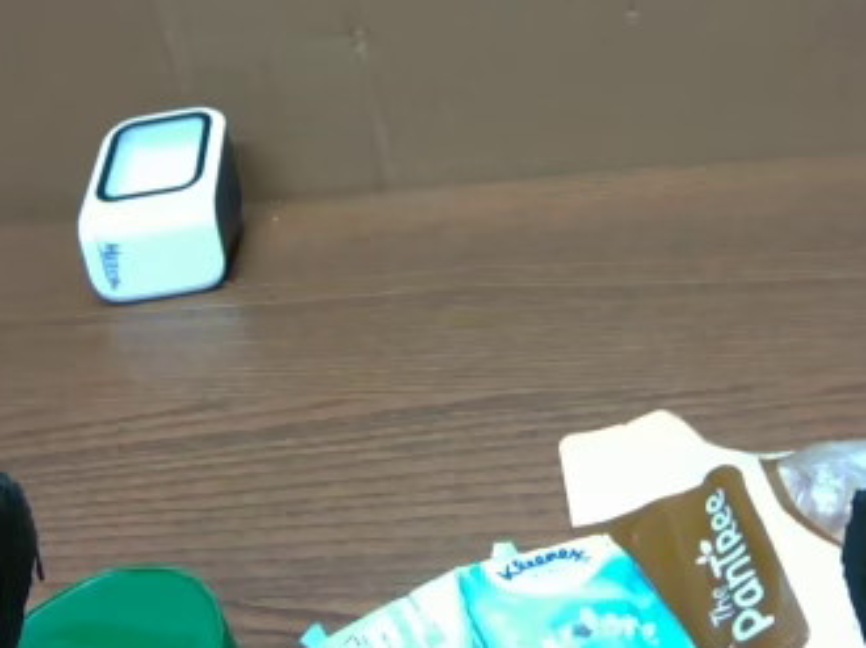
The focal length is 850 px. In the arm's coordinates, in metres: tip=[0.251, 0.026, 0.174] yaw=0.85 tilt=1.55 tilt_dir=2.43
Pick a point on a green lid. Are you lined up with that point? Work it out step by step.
Green lid: at (129, 628)
Going straight down, the gripper lands: below the image
Gap right in the image ~ -0.097 m
Gap up in the image ~ 0.074 m
Image right, in the arm's axes = (cos(yaw), sin(yaw)) = (cos(0.85), sin(0.85)) = (0.660, 0.751)
Image up, in the arm's axes = (-sin(yaw), cos(yaw)) = (-0.751, 0.660)
Move = gap right * image right + gap up * image up = -0.097 * (0.660, 0.751) + 0.074 * (-0.751, 0.660) = (-0.120, -0.024) m
Target = tip + move = (0.251, 0.026) + (-0.120, -0.024) = (0.131, 0.002) m
Distance to move = sqrt((-0.120)**2 + (-0.024)**2) = 0.122 m
Lined up (within 0.02 m)? 0.122 >= 0.02, so no
